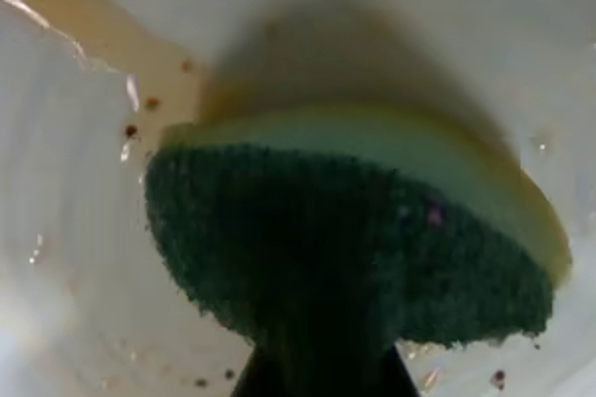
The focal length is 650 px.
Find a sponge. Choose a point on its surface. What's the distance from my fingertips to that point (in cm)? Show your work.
Where the fingertips would meet: pixel (325, 343), depth ≈ 9.5 cm
Sponge: pixel (354, 233), depth ≈ 7.6 cm
Forward = object depth - fingertip depth = 7.6 - 9.5 = -1.9 cm
Right of the fingertips ≈ 0.4 cm
Down from the fingertips ≈ -2.0 cm
Distance = sqrt(forward^2 + right^2 + down^2) = sqrt((-1.9)^2 + 0.4^2 + (-2.0)^2) = 2.8 cm
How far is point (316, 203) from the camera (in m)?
0.075
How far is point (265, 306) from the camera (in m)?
0.078
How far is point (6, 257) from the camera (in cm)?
8.3
